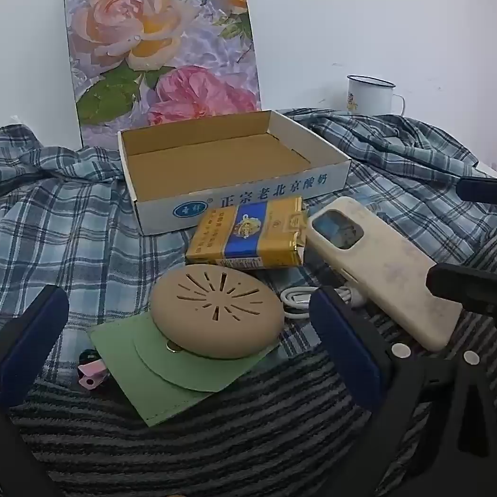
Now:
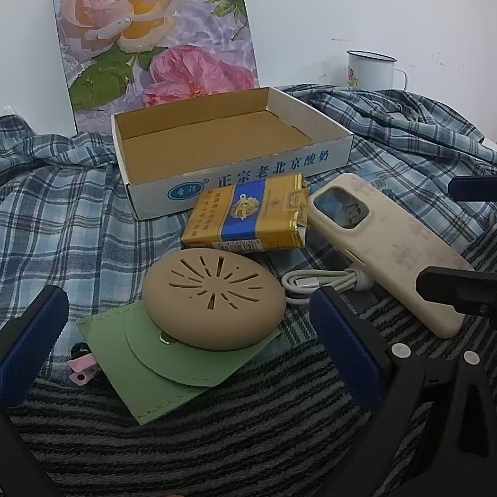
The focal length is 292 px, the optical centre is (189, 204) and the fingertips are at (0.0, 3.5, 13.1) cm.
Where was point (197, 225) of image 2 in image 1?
[201, 242]
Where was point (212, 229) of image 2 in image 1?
[216, 246]
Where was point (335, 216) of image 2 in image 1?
[332, 237]
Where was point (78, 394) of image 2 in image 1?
[87, 398]
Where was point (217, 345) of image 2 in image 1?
[220, 354]
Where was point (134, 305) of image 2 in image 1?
[141, 315]
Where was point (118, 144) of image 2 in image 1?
[125, 160]
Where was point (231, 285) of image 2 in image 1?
[234, 299]
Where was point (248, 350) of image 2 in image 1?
[249, 360]
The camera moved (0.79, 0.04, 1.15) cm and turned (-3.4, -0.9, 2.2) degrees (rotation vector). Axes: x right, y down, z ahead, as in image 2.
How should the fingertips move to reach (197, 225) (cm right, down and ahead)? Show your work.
Same point in image 1: (201, 242)
Lens distortion: small
With the camera's turn undone = (201, 242) rotated by (3.4, 0.9, -2.2) degrees = (207, 224)
Shift in x = 207 - 197 = 10 px
Pixels from centre = 207 - 189 = 18 px
Depth = (focal length * move right - pixels from centre * move ahead) / shift = (292 * 0.79 - 18 * 1.15) / 10 = (230.68 - 20.7) / 10 = 209.98 / 10 = 21.0 cm
Right of the camera = (x - centre x) * depth / focal length = (197 - 189) * 21.0 / 292 = 0.6 cm
Down from the camera = (y - centre y) * depth / focal length = (225 - 204) * 21.0 / 292 = 1.5 cm
From the fingertips = (right, down, depth) - fingertips = (0.6, 1.5, 21.0) - (0.0, 3.5, 13.1) = (0.6, -2.0, 7.9) cm
Would closing now pinch that exact spot? no
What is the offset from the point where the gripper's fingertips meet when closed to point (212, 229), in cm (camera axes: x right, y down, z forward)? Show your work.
Same point in image 1: (216, 246)
Lens distortion: small
With the camera's turn undone = (216, 246) rotated by (3.4, 0.9, -2.2) degrees = (222, 227)
Shift in x = 222 - 212 = 10 px
Pixels from centre = 222 - 189 = 33 px
Depth = (focal length * move right - pixels from centre * move ahead) / shift = (292 * 0.79 - 33 * 1.15) / 10 = (230.68 - 37.95) / 10 = 192.73 / 10 = 19.3 cm
Right of the camera = (x - centre x) * depth / focal length = (212 - 189) * 19.3 / 292 = 1.5 cm
Down from the camera = (y - centre y) * depth / focal length = (229 - 204) * 19.3 / 292 = 1.7 cm
From the fingertips = (right, down, depth) - fingertips = (1.5, 1.7, 19.3) - (0.0, 3.5, 13.1) = (1.5, -1.8, 6.2) cm
Would closing now pinch that exact spot? no
